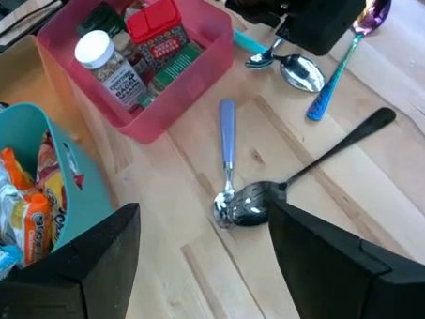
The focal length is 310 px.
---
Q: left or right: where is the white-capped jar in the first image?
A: left
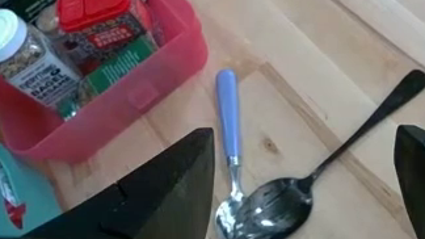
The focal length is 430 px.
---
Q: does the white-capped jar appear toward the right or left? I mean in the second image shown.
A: left
